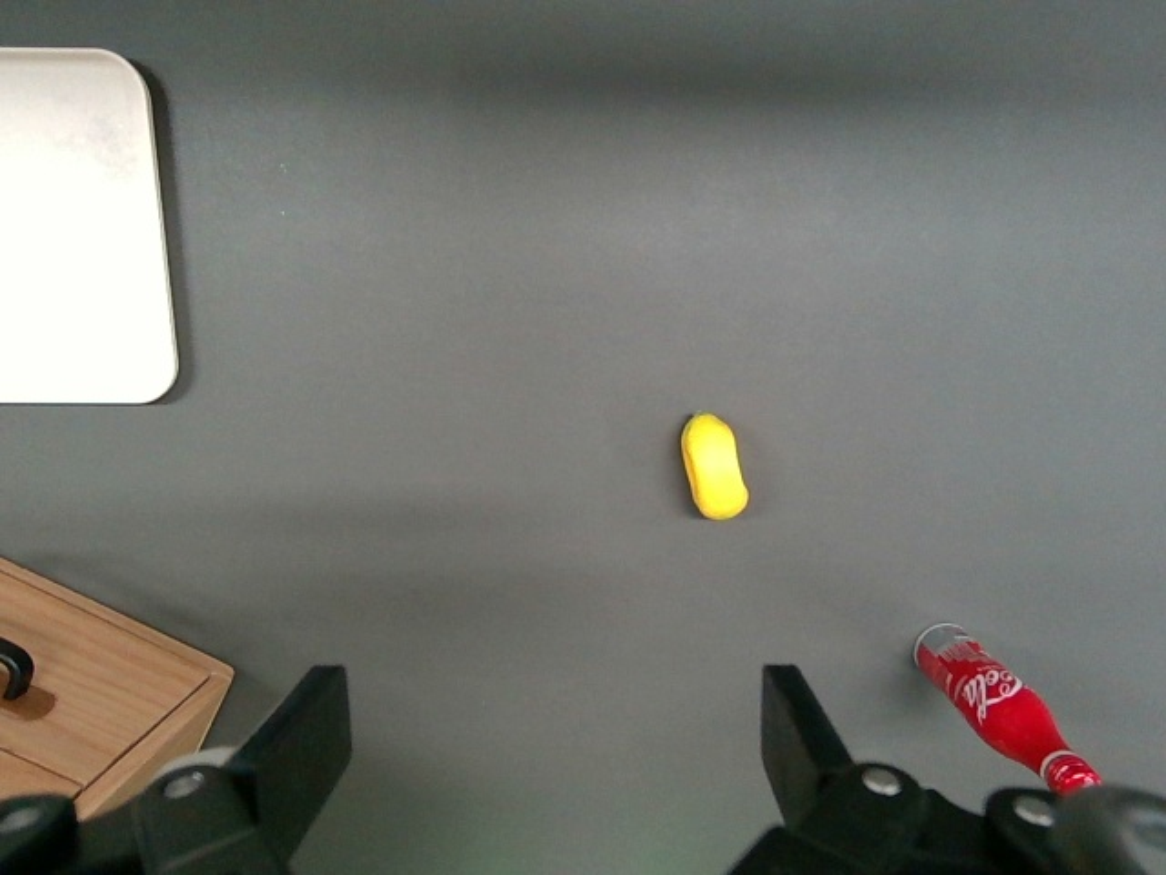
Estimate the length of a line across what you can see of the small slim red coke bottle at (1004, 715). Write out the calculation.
True size ~ 5.0 cm
Edge pixels: (981, 739), (1030, 690)
Size in the image = sqrt((1030 - 981)**2 + (739 - 690)**2) = 69 px
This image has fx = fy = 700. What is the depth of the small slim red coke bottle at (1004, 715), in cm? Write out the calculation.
Distance from the camera = focal length * true size / size in the image = 700 * 5.0 / 69 = 50.7 cm
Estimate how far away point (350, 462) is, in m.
0.586
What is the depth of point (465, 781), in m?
0.640
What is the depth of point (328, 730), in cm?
13.0
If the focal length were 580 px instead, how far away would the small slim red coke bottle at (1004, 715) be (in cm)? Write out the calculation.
Distance from the camera = focal length * true size / size in the image = 580 * 5.0 / 69 = 42.0 cm
